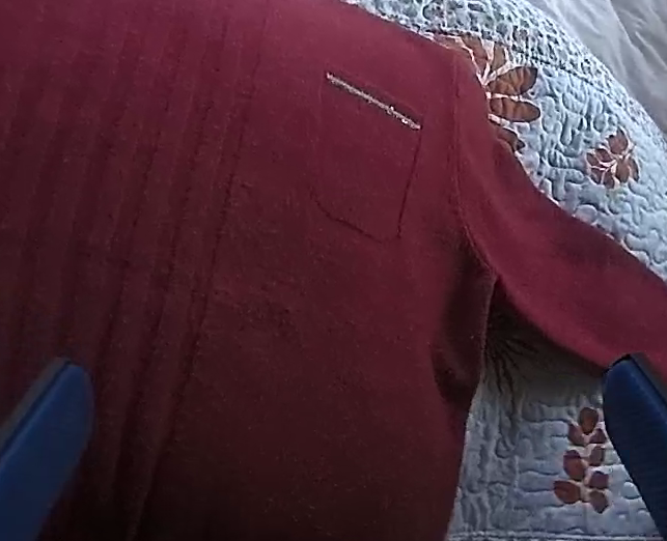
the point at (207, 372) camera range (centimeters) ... 46.3
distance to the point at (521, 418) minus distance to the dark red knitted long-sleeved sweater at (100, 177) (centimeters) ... 29.2
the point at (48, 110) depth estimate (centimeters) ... 43.6
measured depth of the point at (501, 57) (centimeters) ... 79.4
